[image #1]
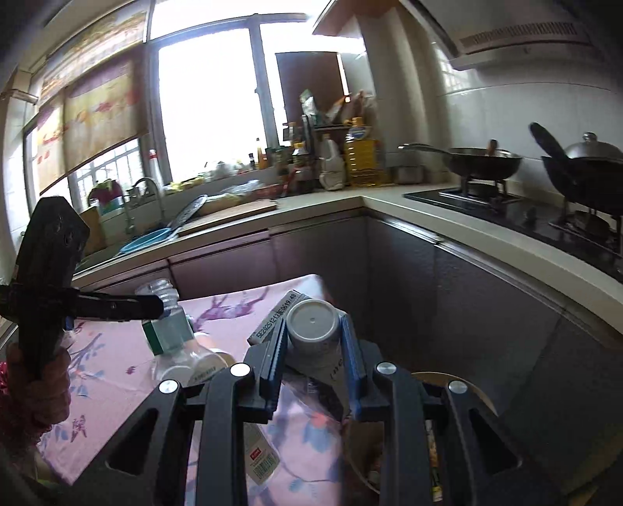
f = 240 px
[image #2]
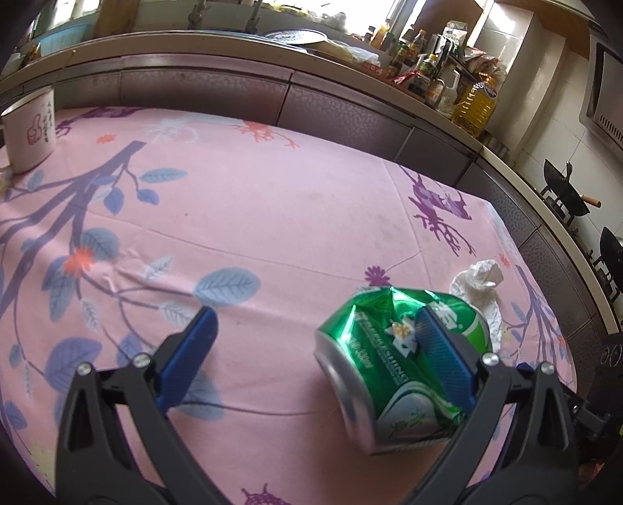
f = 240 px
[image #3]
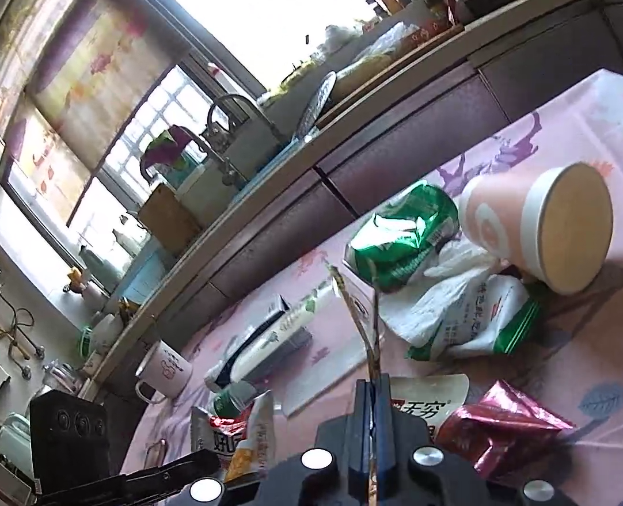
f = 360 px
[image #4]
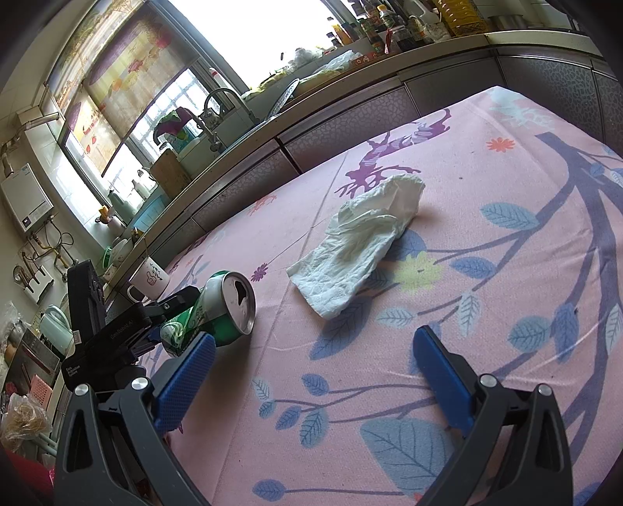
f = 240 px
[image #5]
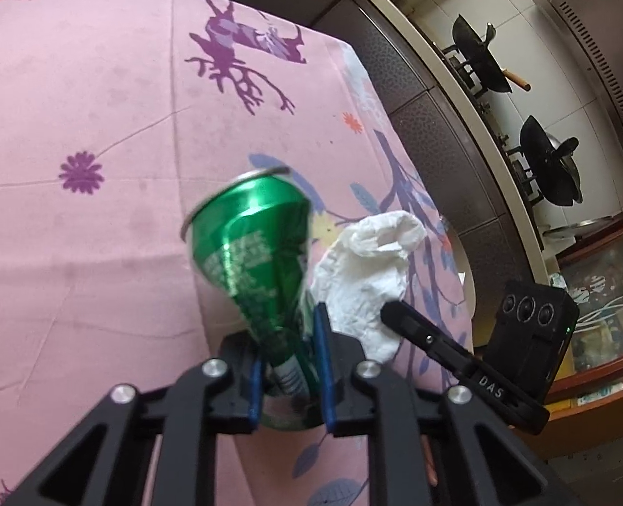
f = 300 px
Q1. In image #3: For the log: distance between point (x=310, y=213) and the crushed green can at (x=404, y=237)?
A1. 472 millimetres

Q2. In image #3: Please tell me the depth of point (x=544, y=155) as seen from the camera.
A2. 288 millimetres

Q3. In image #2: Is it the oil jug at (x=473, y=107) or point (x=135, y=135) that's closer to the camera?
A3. point (x=135, y=135)

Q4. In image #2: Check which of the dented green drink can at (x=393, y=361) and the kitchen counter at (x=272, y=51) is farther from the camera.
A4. the kitchen counter

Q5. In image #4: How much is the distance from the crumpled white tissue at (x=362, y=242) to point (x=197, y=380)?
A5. 145 millimetres

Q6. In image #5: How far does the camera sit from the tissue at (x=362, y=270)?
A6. 195 millimetres

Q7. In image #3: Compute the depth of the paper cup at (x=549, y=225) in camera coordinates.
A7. 141 millimetres

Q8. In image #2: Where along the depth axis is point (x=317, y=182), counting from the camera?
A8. 256 millimetres

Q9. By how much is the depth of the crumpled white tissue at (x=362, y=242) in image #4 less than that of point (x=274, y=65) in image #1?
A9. 903 millimetres

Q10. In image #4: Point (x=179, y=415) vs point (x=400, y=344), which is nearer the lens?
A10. point (x=179, y=415)

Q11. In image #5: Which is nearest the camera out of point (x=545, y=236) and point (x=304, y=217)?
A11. point (x=304, y=217)

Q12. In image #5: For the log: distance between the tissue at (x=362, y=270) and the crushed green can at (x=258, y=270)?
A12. 115 millimetres

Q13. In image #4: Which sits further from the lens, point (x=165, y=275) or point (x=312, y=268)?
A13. point (x=165, y=275)

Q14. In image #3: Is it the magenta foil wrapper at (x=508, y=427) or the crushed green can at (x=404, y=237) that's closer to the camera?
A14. the magenta foil wrapper

